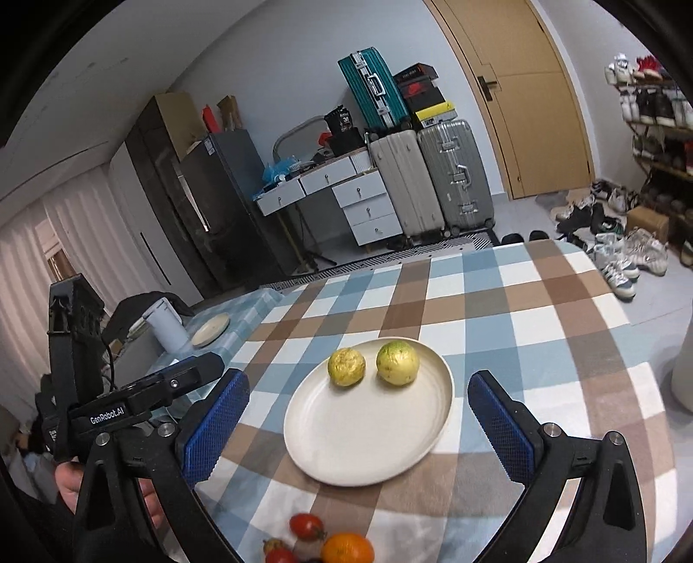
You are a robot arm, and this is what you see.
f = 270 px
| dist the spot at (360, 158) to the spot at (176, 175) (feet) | 6 |
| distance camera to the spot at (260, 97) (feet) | 6 |
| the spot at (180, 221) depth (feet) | 8 |
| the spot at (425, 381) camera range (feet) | 1 |
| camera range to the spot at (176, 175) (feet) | 7 |
